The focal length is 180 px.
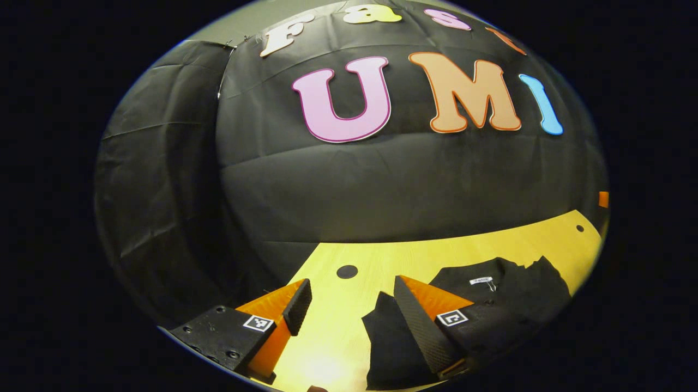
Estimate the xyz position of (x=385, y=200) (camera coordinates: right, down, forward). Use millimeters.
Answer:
(96, 6, 453)

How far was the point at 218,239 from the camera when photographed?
49.8 centimetres

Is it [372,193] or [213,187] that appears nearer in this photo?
[372,193]

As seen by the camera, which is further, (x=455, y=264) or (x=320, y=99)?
(x=320, y=99)

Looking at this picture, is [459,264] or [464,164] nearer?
[459,264]

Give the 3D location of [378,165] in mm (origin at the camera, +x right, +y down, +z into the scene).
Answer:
(73, -95, 424)

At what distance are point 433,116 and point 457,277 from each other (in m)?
0.416

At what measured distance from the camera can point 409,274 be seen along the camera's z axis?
1.077ft

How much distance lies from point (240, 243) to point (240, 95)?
0.705 metres

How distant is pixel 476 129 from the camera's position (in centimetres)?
32.1

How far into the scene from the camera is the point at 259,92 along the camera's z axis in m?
0.450

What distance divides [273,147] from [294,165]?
106 mm

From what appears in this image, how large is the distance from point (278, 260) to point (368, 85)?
0.763 meters

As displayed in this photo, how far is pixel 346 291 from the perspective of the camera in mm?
310

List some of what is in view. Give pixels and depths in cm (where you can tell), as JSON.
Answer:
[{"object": "worktop", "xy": [360, 256], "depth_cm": 43.4}, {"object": "shirt", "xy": [513, 299]}, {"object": "sleeve", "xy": [390, 343]}]

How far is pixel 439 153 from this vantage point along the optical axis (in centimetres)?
37.5

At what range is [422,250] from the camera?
39.9 centimetres

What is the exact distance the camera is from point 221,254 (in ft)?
1.590
